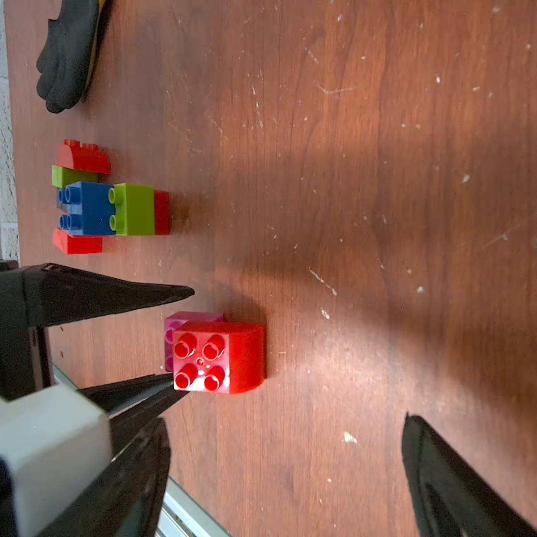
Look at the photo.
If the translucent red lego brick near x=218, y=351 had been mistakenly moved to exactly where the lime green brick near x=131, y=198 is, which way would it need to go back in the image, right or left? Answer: Right.
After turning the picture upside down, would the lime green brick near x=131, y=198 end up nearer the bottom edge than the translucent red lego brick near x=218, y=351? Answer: Yes.
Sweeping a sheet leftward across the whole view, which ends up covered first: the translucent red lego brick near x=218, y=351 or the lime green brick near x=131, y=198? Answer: The translucent red lego brick.
